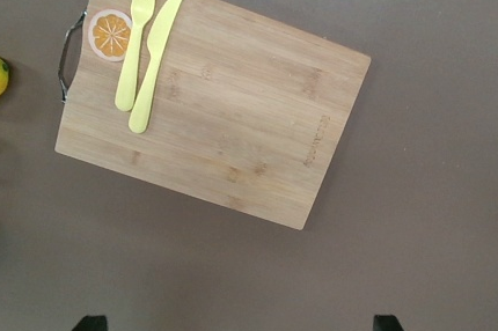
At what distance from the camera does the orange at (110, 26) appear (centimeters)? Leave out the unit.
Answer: 50.8
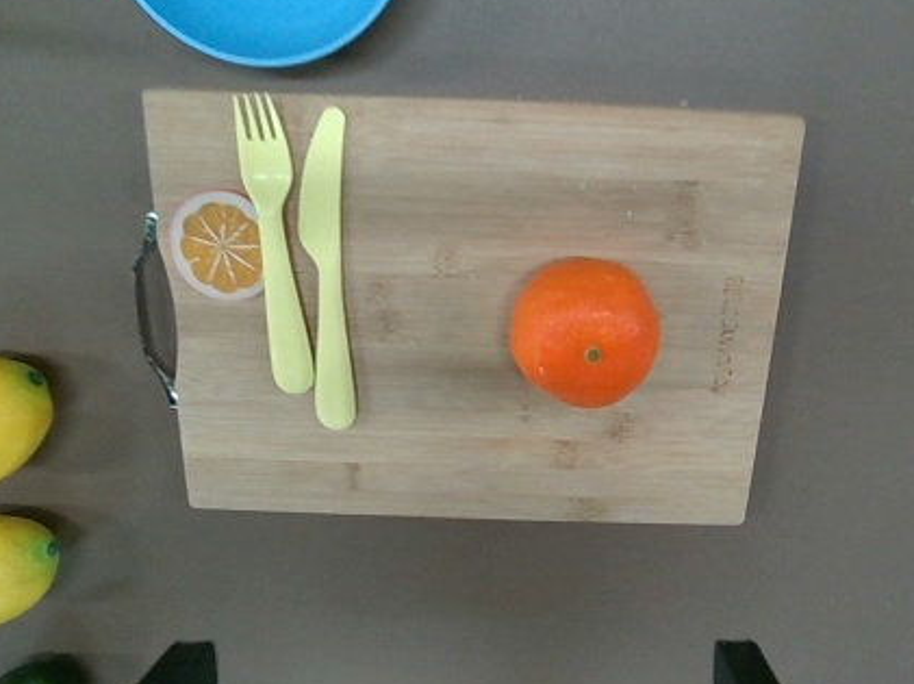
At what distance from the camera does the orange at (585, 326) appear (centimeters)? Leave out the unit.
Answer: 39.6
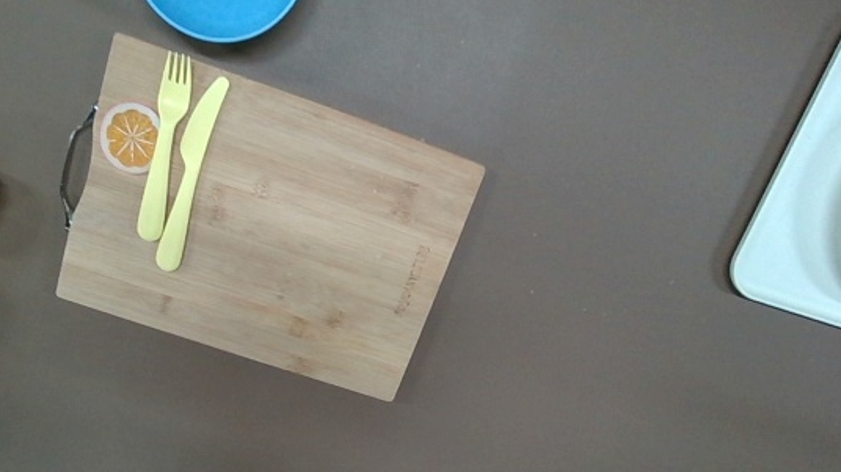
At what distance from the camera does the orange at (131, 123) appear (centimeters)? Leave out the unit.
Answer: 50.5
